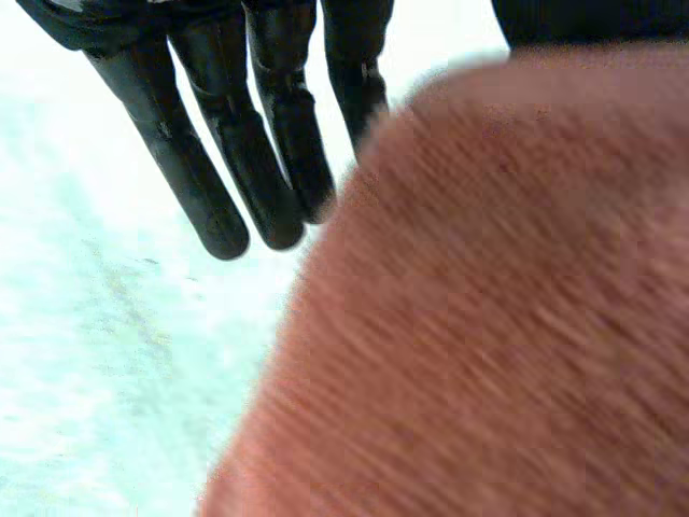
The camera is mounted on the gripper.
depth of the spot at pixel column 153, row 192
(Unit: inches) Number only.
24.5

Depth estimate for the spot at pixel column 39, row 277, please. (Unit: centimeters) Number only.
52.2

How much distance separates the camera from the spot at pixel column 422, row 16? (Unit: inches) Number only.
41.6

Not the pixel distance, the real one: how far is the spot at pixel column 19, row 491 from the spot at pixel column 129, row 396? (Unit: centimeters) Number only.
13.7

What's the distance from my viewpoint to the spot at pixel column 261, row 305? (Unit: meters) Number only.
0.659

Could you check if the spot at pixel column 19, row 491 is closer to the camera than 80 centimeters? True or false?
True.

